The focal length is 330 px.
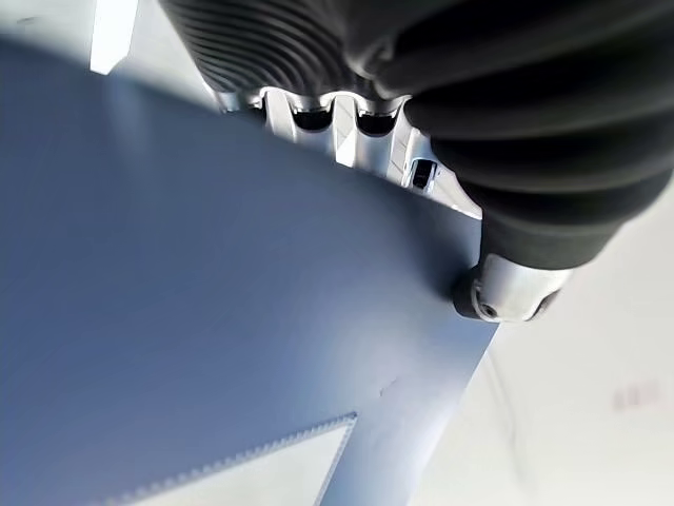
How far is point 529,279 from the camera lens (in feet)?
0.272

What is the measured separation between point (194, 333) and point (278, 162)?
35 mm

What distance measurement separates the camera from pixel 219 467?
70 millimetres

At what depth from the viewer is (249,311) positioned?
0.066 m

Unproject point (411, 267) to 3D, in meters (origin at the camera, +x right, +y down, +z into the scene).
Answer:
(0.020, -0.001, 0.101)

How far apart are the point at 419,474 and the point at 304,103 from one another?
0.488 ft

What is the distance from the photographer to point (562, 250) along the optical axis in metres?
0.072

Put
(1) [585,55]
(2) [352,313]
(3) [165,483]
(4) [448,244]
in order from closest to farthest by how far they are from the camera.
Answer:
1. (1) [585,55]
2. (3) [165,483]
3. (2) [352,313]
4. (4) [448,244]

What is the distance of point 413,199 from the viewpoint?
0.308 ft

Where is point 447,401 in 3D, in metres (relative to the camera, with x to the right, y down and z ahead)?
(0.042, 0.054, 0.137)

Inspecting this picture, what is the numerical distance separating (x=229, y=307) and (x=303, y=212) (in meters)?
0.025

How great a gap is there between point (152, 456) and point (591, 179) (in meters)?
0.089

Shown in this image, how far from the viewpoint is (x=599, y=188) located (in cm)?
5.4

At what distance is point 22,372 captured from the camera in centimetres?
4.5

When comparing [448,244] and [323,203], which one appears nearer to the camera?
[323,203]

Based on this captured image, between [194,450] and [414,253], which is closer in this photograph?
[194,450]

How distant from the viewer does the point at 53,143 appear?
1.65 inches

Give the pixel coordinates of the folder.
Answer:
[211,316]
